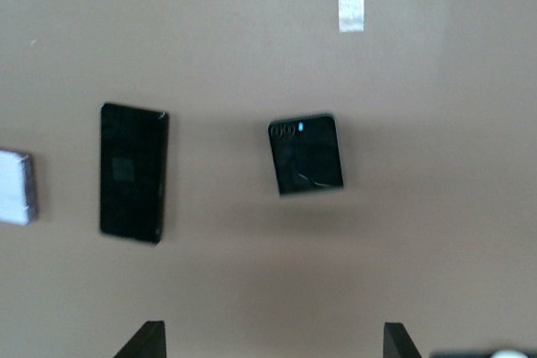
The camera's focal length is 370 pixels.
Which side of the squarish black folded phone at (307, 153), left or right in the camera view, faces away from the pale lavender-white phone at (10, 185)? right
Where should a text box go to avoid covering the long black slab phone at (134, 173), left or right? right
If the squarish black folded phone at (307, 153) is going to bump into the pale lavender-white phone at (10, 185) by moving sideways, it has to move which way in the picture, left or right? left
